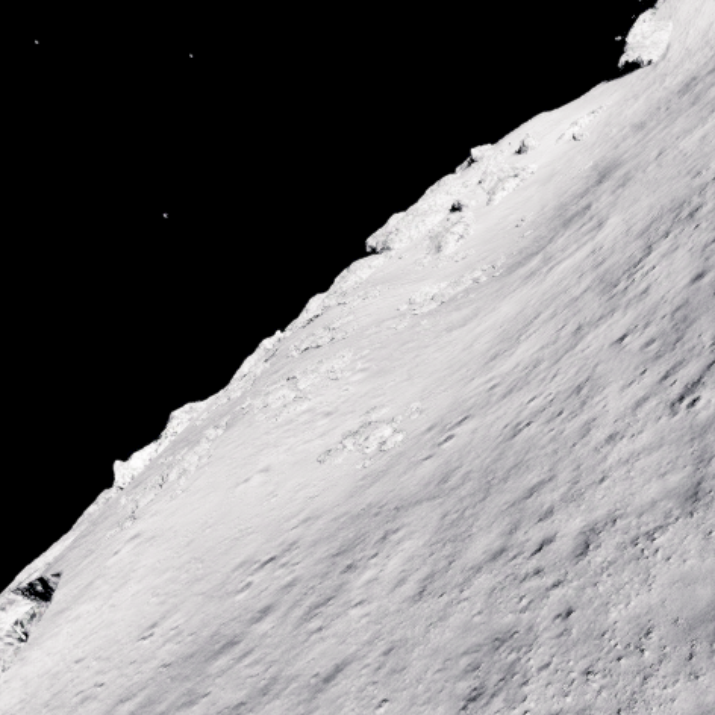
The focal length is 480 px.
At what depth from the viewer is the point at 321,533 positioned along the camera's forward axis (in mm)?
17871

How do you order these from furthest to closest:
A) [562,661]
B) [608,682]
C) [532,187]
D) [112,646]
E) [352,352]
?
[532,187], [352,352], [112,646], [562,661], [608,682]

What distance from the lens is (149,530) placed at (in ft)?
93.7

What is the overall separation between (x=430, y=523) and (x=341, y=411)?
1451cm

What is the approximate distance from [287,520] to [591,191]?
4039 cm

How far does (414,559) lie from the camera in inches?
509

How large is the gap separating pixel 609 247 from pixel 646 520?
19.8 meters

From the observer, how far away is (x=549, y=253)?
32954mm

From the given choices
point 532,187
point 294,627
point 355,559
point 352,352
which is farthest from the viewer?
point 532,187

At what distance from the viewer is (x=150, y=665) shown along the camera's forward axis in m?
17.1

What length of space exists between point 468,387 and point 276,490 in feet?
34.3

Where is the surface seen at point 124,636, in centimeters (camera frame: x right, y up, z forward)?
(-902, -1091, 2031)

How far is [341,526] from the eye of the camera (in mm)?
17485

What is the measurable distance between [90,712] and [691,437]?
19.6m

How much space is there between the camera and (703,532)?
24.5 ft

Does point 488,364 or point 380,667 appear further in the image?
point 488,364

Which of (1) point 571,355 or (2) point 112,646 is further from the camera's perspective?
(2) point 112,646

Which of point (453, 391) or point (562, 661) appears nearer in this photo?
point (562, 661)

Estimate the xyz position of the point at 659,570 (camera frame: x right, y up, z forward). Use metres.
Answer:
(4.78, -3.34, 7.46)

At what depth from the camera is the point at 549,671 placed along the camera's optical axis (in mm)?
7311

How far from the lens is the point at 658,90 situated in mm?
63575

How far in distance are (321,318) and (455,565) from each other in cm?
4382

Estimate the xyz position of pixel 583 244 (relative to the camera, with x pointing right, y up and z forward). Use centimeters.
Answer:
(1394, 695, 2845)
